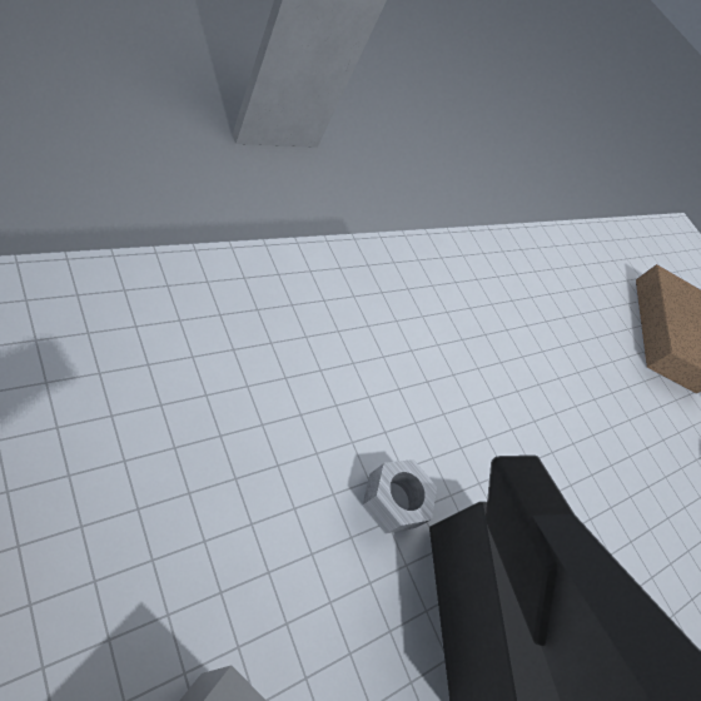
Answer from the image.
the box near x=671, y=326 distance from lens (m) ... 0.460
the point at x=327, y=533 distance from lens (m) ... 0.275
the nut near x=413, y=490 distance from lens (m) ... 0.299
